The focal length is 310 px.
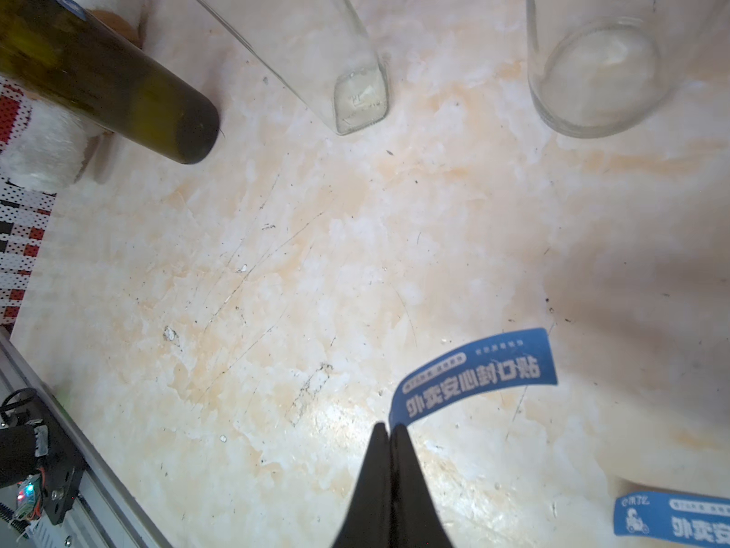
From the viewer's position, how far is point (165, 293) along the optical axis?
358mm

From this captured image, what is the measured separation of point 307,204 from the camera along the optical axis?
0.277 m

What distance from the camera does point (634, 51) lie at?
171mm

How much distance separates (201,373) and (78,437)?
238 millimetres

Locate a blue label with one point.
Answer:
[474,375]

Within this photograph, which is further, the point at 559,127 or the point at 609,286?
the point at 559,127

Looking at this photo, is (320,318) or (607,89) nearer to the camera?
(607,89)

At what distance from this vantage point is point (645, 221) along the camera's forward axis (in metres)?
0.159

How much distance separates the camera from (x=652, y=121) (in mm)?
163

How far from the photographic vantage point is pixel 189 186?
367 millimetres

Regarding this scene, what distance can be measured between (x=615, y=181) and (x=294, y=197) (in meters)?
0.239

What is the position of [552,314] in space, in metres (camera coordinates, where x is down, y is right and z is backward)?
(0.022, 0.111, -0.175)

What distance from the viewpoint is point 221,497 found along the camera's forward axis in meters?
0.275

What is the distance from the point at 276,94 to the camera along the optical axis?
12.50 inches

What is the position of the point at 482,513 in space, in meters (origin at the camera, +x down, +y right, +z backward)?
(0.131, 0.069, -0.178)

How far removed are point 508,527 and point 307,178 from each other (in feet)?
0.902

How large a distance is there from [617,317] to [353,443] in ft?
0.601

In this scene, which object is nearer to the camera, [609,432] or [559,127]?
[609,432]
